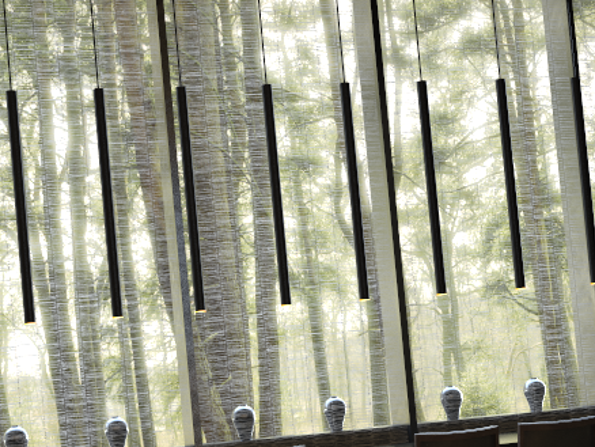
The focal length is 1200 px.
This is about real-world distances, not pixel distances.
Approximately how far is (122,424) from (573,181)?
3.73 meters

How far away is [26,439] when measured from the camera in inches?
293

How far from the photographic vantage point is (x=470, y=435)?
6046mm

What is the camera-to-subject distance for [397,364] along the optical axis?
27.0ft

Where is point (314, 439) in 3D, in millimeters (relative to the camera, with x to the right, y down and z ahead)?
(115, 1447, 7971)

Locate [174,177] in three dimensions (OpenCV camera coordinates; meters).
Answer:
(-0.81, -0.30, 7.92)

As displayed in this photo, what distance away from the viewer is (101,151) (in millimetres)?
6609

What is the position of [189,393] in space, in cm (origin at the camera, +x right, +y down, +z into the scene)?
(-70, 110, 774)

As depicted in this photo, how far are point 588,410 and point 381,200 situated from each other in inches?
83.4

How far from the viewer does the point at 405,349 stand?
8188 millimetres

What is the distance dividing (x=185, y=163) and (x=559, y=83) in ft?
11.1

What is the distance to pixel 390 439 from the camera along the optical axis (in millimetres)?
8132

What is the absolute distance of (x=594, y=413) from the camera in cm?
858

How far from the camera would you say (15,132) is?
649 cm

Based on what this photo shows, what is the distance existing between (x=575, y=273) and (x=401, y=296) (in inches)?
53.8

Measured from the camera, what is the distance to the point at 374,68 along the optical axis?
8.49 meters

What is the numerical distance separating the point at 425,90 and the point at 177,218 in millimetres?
1833
